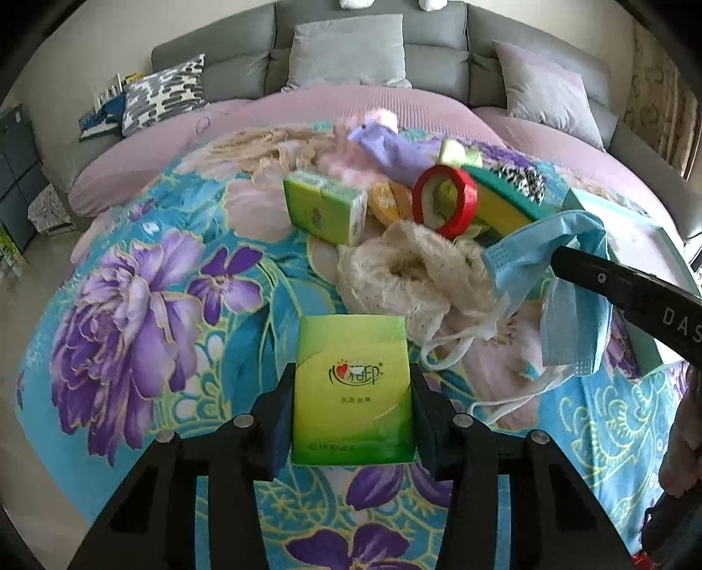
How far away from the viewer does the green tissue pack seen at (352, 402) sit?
about 3.8 in

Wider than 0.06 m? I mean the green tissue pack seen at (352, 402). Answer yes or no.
no

